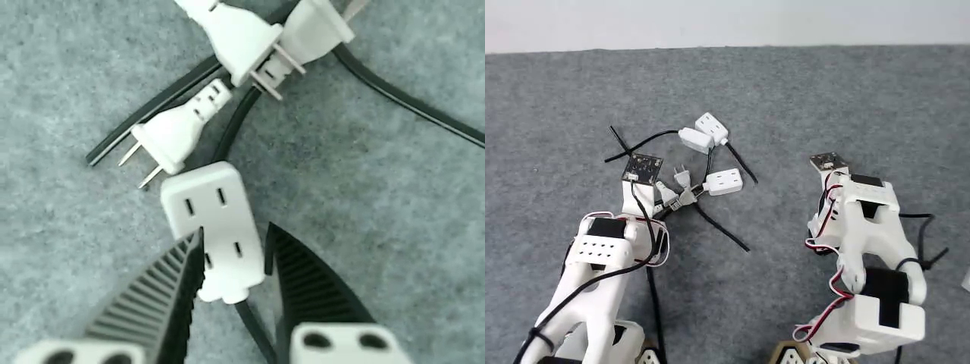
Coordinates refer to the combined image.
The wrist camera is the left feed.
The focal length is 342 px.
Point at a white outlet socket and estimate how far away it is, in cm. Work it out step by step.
Pixel: (213, 227)
Edges: (194, 170), (238, 301)
Apparent span = √((238 - 194)² + (301 - 170)²) = 138 px
True span ≈ 5.1 cm
Distance from the camera = focal length × true span / apparent span = 342 × 5.1 / 138 = 12.6 cm
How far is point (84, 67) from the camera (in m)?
0.14
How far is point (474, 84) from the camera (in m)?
0.14
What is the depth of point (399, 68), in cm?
14.1
